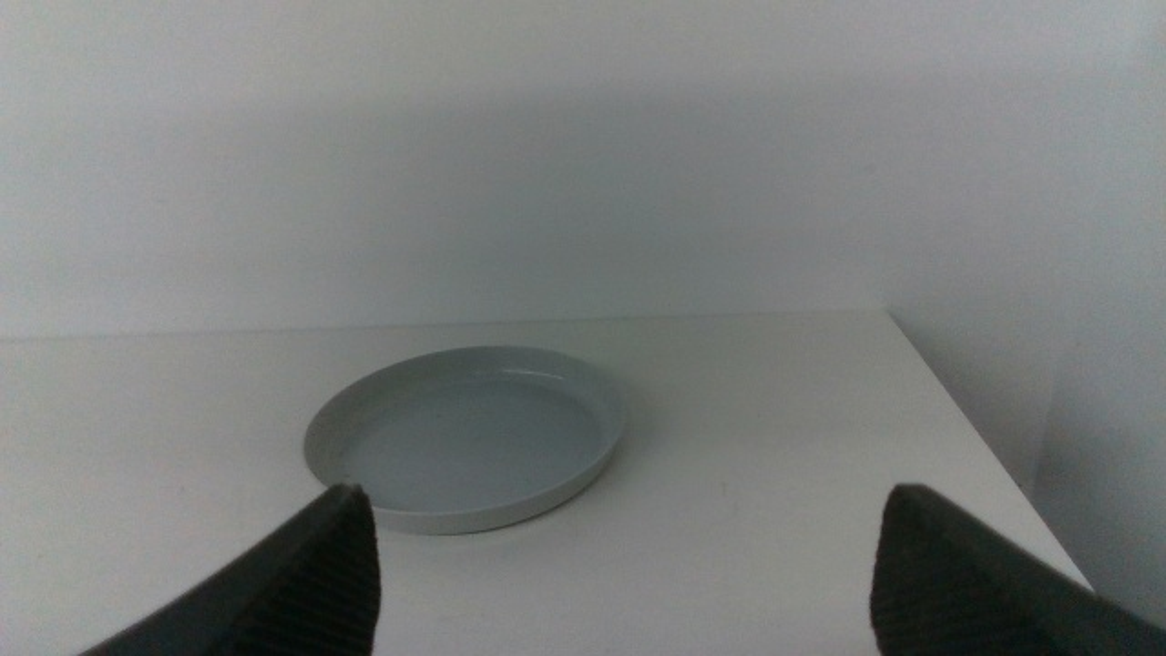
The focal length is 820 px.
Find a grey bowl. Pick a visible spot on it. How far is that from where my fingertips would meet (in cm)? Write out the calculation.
Where the fingertips would meet: at (629, 545), depth ≈ 11.9 cm
Grey bowl: at (467, 438), depth ≈ 49.4 cm
Ahead = object depth − fingertip depth = 49.4 − 11.9 = 37.5 cm
Right of the fingertips ≈ -7.6 cm
Down from the fingertips ≈ 3.6 cm
Total distance = √(ahead² + right² + down²) = √(37.5² + (-7.6)² + 3.6²) = 38.4 cm
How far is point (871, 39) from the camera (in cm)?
57.0
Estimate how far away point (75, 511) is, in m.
0.446
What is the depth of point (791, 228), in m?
0.630
